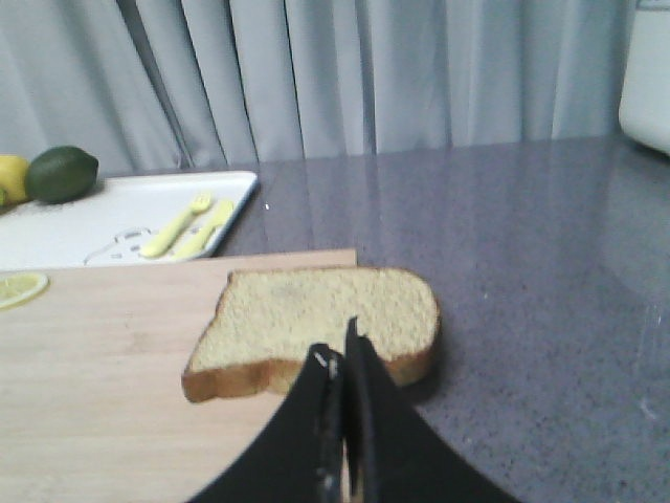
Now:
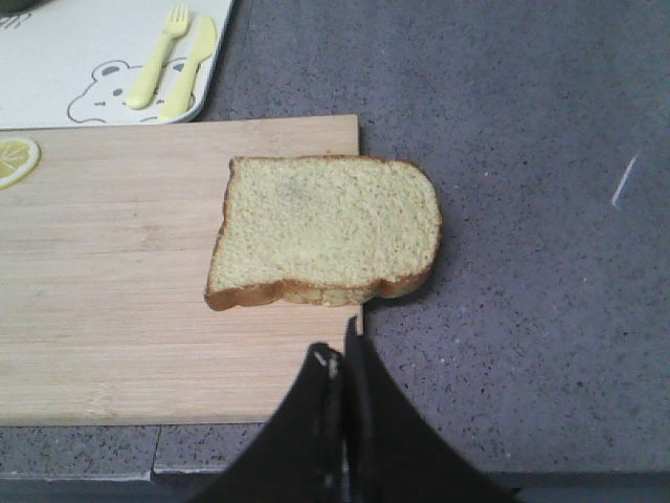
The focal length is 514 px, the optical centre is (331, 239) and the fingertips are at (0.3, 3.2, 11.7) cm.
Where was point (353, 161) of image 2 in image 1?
[349, 270]
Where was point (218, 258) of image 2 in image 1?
[203, 344]
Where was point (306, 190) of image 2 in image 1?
[301, 291]
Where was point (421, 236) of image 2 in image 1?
[418, 323]
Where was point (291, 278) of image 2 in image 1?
[278, 357]
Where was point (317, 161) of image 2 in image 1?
[314, 271]
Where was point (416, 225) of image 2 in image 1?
[412, 315]
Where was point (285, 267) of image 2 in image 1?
[273, 349]
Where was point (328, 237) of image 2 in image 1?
[321, 325]
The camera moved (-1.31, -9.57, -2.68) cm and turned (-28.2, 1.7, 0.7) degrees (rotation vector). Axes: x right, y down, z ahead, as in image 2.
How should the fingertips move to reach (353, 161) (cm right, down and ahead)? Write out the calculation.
Same point in image 1: (349, 270)
Lens distortion: small
Corrected for the turn = (349, 270) rotated by (28.2, -1.7, -0.7) degrees = (333, 2)
Shift in y = 2 - 161 = -159 px
Pixels from centre = 2 - 239 = -237 px
Depth = (focal length * move down - pixels from centre * move ahead) / shift = (514 * (-9.57) - (-237) * (-2.68)) / (-159) = (-4918.98 - 635.16) / (-159) = -5554.14 / (-159) = 34.9 cm
Right of the camera = (x - centre x) * depth / focal length = (353 - 331) * 34.9 / 514 = 1.5 cm
Down from the camera = (y - centre y) * depth / focal length = (161 - 239) * 34.9 / 514 = -5.3 cm
Offset = (right, down, depth) - fingertips = (1.5, -5.3, 34.9) - (0.3, 3.2, 11.7) = (1.2, -8.5, 23.2) cm
Between the fingers? no
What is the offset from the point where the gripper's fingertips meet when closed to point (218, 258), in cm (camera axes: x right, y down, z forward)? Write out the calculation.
Same point in image 1: (203, 344)
Lens distortion: small
Corrected for the turn = (203, 344) rotated by (28.2, -1.7, -0.7) degrees = (183, 87)
Shift in y = 87 - 258 = -171 px
Pixels from centre = 87 - 239 = -152 px
Depth = (focal length * move down - pixels from centre * move ahead) / shift = (514 * (-9.57) - (-152) * (-2.68)) / (-171) = (-4918.98 - 407.36) / (-171) = -5326.34 / (-171) = 31.1 cm
Right of the camera = (x - centre x) * depth / focal length = (218 - 331) * 31.1 / 514 = -6.8 cm
Down from the camera = (y - centre y) * depth / focal length = (258 - 239) * 31.1 / 514 = 1.1 cm
Offset = (right, down, depth) - fingertips = (-6.8, 1.1, 31.1) - (0.3, 3.2, 11.7) = (-7.1, -2.1, 19.4) cm
Between the fingers? no
